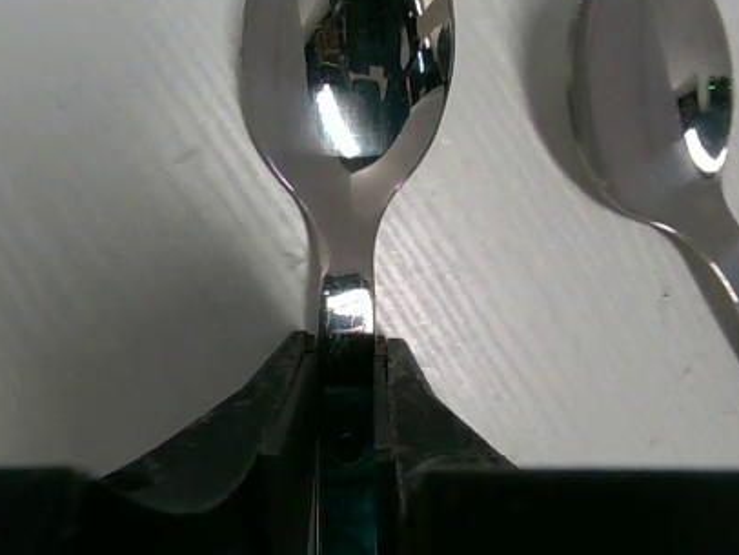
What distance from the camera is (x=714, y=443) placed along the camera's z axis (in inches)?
6.59

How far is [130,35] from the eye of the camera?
14.0 cm

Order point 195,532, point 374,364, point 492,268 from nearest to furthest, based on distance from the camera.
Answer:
point 195,532 → point 374,364 → point 492,268

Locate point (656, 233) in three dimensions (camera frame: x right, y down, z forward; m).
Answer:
(0.066, -0.010, 0.162)

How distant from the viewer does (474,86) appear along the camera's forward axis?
0.153m

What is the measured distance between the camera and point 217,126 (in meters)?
0.144

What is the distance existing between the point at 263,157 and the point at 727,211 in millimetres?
105

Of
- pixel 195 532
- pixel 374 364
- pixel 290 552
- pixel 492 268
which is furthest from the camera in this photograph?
pixel 492 268

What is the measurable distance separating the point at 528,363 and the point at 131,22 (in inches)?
4.29

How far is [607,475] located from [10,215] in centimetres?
13.4

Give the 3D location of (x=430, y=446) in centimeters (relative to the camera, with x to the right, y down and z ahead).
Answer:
(0.7, 2.1, 8.7)

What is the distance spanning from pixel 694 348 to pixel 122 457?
129 mm

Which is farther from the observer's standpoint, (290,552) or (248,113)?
(248,113)

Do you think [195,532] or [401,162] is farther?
[401,162]

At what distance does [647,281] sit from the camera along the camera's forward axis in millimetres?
163

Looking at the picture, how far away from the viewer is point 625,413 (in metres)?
0.163

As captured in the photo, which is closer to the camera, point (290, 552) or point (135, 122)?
point (290, 552)

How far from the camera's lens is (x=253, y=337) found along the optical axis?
14.7 centimetres

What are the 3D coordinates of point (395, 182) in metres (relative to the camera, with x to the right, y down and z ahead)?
(0.005, -0.018, 0.138)

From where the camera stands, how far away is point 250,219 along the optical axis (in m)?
0.146

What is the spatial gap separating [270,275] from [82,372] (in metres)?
0.042

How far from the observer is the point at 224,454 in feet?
0.278
